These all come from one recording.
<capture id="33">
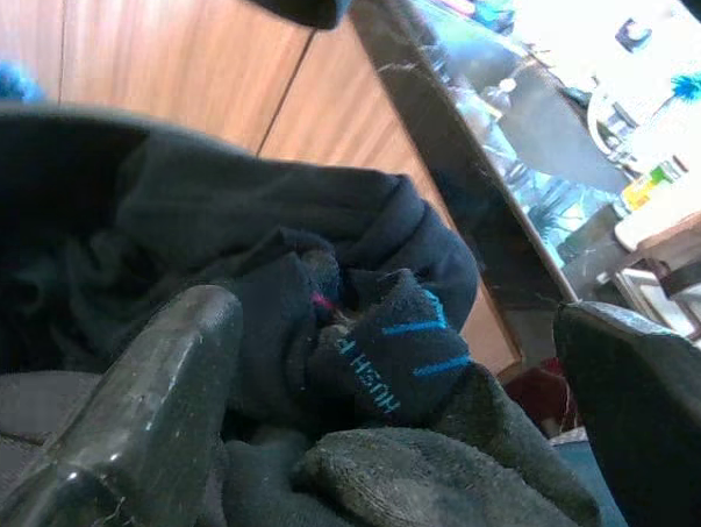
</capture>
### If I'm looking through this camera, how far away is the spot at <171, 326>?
7.5 cm.

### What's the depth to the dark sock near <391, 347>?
It's roughly 16.0 cm from the lens.

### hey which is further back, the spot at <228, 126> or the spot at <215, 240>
the spot at <228, 126>

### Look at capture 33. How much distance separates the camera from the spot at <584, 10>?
100.4 cm, roughly.

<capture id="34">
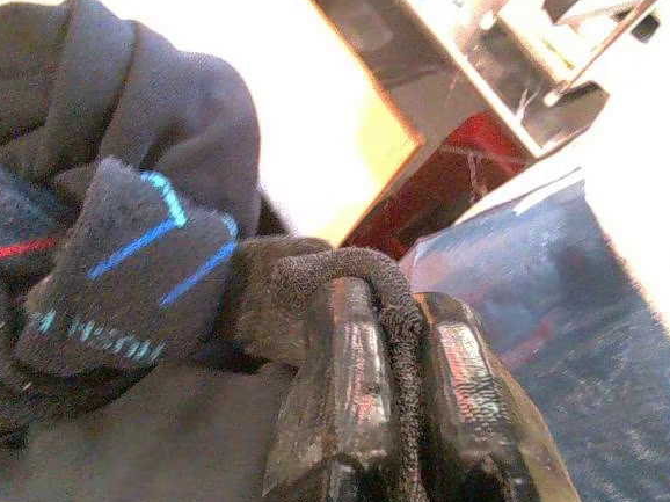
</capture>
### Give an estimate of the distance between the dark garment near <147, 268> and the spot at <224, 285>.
I get 2.3 cm.

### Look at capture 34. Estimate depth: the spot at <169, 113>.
That's 13.9 cm.

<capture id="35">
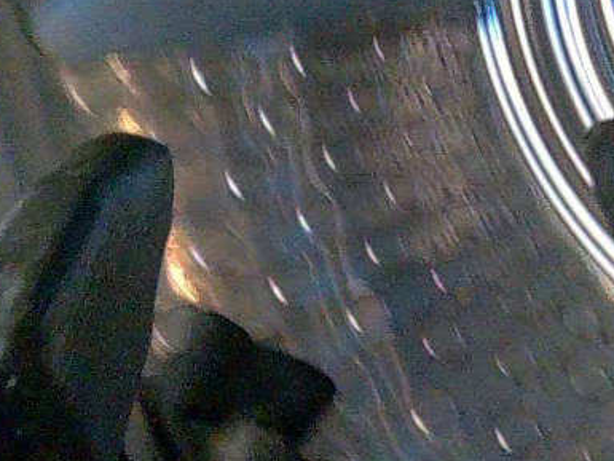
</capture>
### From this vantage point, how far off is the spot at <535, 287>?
That's 42.2 cm.

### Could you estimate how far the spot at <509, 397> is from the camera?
Maybe 37.7 cm.

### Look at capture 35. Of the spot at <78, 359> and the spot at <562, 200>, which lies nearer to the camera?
The spot at <78, 359>, by the look of it.

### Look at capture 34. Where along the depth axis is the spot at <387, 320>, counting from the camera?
About 8.1 cm.

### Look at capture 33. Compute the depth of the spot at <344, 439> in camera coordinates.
12.6 cm.

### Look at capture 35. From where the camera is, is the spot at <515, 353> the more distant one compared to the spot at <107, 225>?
yes

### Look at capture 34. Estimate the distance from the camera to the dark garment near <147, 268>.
Approximately 11.4 cm.

